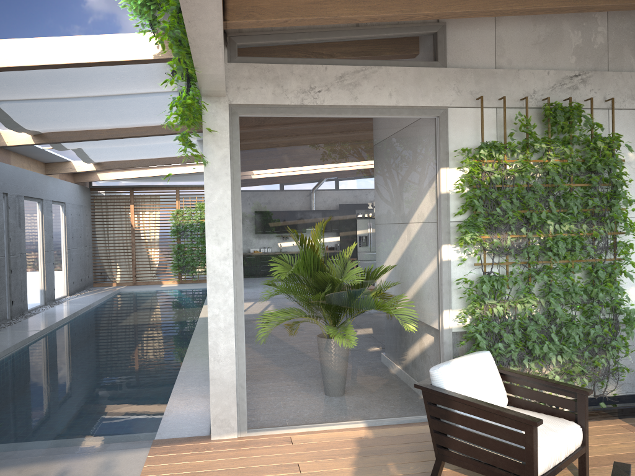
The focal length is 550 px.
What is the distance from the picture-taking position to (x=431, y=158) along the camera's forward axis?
15.3ft

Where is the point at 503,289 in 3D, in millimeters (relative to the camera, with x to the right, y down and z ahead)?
(1540, 423, 4544)

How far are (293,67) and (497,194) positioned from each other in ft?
6.37

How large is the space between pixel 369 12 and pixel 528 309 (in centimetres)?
266

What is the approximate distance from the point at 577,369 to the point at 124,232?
15461mm

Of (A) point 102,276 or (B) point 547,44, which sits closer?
(B) point 547,44

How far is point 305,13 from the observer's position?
3913mm

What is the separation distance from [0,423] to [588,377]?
531cm

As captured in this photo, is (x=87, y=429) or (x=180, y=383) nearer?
(x=87, y=429)

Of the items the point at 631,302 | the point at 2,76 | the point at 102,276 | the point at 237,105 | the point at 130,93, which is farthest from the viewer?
the point at 102,276

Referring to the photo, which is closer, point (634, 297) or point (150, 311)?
point (634, 297)

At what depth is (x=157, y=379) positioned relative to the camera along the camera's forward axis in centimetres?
651

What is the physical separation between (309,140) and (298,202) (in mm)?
519

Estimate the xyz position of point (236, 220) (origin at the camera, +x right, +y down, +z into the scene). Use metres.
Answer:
(-0.64, -0.14, 4.37)

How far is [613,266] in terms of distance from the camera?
4724 mm

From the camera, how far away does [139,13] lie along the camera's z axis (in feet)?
13.7

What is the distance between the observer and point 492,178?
454cm

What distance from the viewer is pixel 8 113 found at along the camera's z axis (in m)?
7.81

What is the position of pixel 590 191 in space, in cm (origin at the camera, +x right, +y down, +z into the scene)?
(233, -39, 470)

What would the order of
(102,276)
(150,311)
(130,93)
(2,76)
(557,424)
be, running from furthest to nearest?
(102,276), (150,311), (130,93), (2,76), (557,424)

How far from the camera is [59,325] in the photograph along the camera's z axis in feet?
34.2

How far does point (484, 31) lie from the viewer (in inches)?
184

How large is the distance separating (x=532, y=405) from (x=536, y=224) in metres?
1.51
